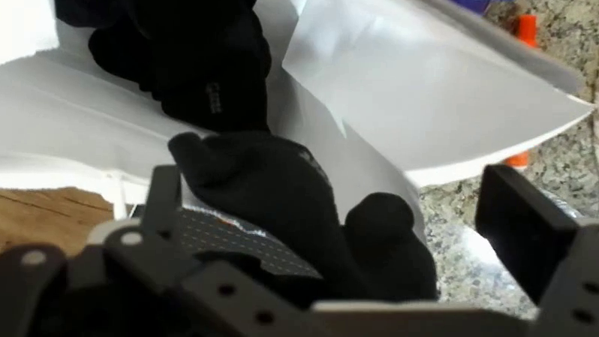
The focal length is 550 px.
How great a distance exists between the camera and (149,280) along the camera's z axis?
99 millimetres

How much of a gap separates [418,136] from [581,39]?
30.7 cm

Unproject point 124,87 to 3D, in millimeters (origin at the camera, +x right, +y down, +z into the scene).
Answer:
(-142, -66, 431)

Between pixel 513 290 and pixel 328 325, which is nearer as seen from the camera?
pixel 328 325

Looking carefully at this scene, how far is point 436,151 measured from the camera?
0.24 meters

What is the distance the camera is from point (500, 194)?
15.6 cm

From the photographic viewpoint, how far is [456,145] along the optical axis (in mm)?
231

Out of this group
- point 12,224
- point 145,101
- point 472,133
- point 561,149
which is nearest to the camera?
point 472,133

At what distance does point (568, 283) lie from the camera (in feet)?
0.33

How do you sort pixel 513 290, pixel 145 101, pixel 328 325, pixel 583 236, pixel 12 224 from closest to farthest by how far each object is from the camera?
pixel 328 325 → pixel 583 236 → pixel 145 101 → pixel 513 290 → pixel 12 224

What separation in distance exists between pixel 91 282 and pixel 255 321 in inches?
1.61

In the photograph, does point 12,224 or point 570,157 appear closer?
point 570,157

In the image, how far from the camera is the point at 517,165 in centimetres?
48.7

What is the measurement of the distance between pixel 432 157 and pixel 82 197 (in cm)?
131.4

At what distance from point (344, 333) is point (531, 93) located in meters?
0.16

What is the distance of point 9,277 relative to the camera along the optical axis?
3.83 inches

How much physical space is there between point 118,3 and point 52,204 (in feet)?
3.68

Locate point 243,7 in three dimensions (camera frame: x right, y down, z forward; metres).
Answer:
(-0.047, -0.134, 0.448)

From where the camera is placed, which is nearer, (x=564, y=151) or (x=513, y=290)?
(x=564, y=151)

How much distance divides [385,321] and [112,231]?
2.25 inches

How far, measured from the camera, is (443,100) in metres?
0.24

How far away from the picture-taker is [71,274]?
0.11 meters

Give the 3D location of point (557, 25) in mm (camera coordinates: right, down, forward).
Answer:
(206, -116, 468)
